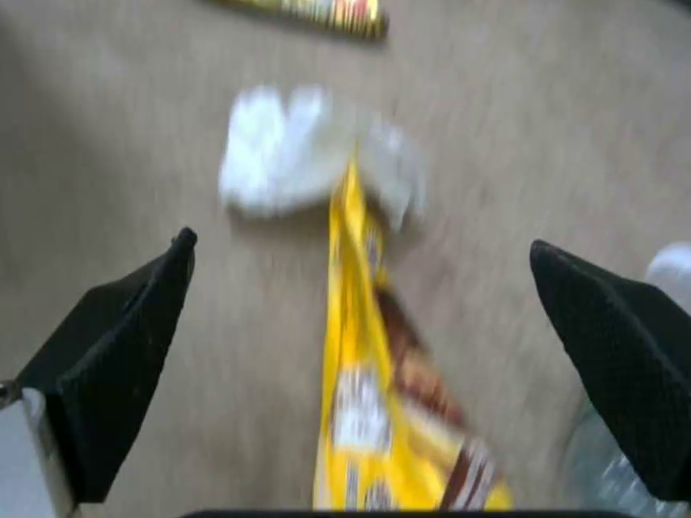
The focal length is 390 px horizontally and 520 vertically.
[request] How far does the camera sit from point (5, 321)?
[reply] Looks like 15.3 cm.
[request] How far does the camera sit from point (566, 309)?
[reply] Looks like 10.6 cm.
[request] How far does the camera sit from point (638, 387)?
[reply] Looks like 8.2 cm.
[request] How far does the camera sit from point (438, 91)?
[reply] Looks like 31.8 cm.
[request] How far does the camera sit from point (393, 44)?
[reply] Looks like 34.5 cm.
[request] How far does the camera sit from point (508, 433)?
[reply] Looks like 17.6 cm.
